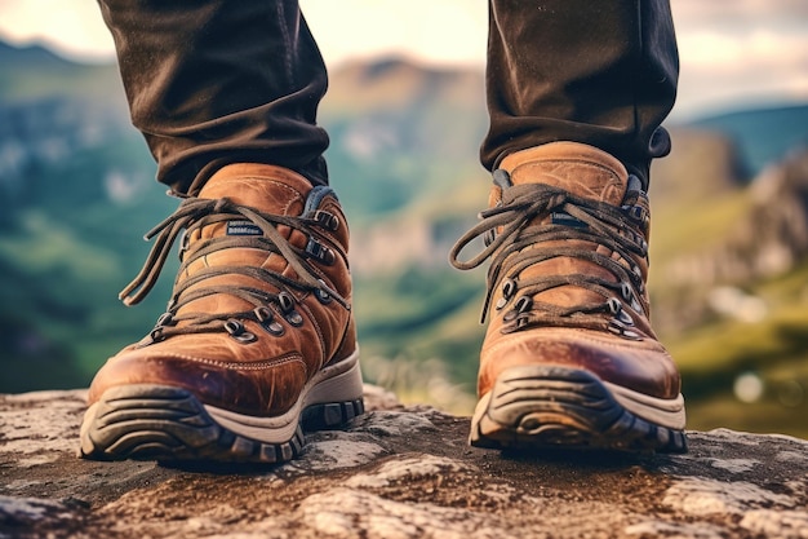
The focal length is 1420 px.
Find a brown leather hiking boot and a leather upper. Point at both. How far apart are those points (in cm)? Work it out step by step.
Brown leather hiking boot: at (569, 310), depth ≈ 82.2 cm
Leather upper: at (256, 314), depth ≈ 83.7 cm
Offset in the image plane ≈ 18.4 cm
Depth offset = 83.7 − 82.2 = 1.5 cm
Straight-line distance = √(offset in the image plane² + depth offset²) = √(18.4² + 1.5²) = 18.5 cm
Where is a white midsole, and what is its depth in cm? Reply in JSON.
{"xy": [631, 405], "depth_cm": 77.2}
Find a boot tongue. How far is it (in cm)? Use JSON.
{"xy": [580, 184], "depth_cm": 87.1}
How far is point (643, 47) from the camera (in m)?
0.87
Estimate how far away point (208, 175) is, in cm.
91.6
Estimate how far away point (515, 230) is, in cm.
86.9
